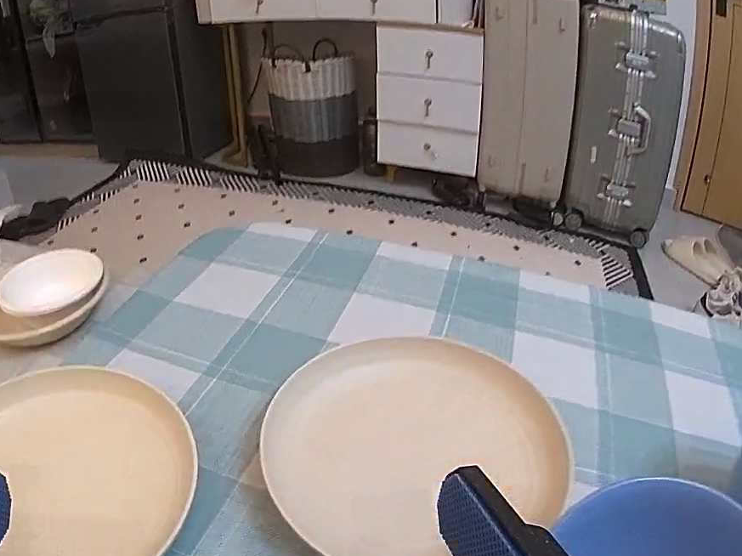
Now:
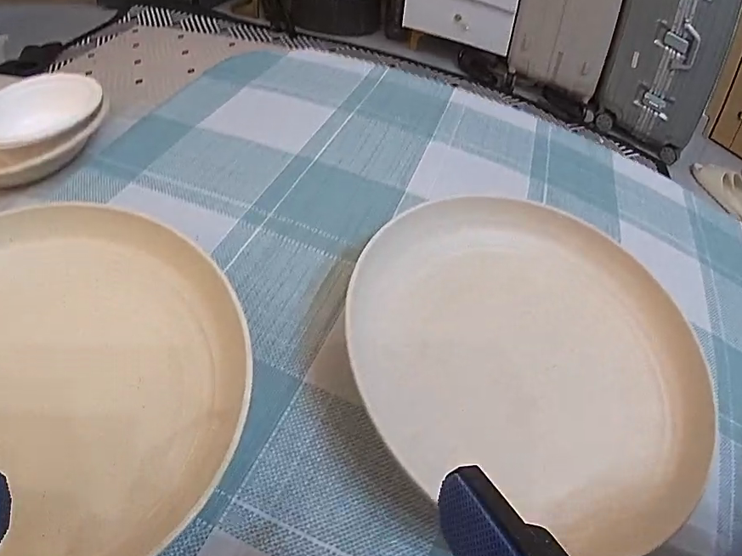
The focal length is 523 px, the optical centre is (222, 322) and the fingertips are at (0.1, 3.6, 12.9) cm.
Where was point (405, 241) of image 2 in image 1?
[315, 377]
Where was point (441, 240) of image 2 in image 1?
[347, 373]
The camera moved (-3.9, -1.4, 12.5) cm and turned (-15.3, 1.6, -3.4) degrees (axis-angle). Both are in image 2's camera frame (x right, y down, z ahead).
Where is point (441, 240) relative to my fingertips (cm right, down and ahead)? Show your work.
Same point in image 1: (347, 373)
Lens distortion: too large to triangulate
Estimated depth ~ 28.5 cm
Right of the camera ~ 12.9 cm
Down from the camera ~ -4.8 cm
From the fingertips = (right, down, depth) - fingertips = (12.9, -4.8, 28.5) - (0.1, 3.6, 12.9) = (12.8, -8.4, 15.6) cm
Would closing now pinch that exact spot? no
